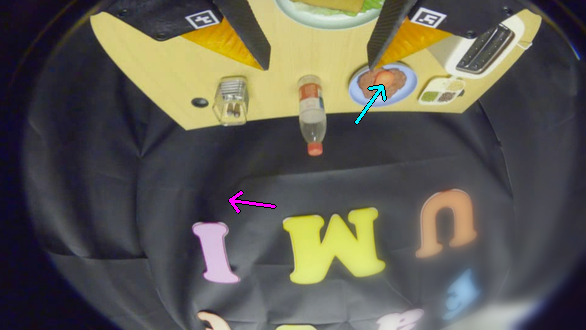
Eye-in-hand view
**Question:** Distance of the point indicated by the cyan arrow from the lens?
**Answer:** The point indicated by the cyan arrow sits about 18 inches away.

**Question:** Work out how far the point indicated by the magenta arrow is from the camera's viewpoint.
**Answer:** Roughly 30 inches from the viewpoint.

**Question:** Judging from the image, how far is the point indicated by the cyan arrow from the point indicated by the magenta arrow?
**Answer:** About 28 inches, straight-line.

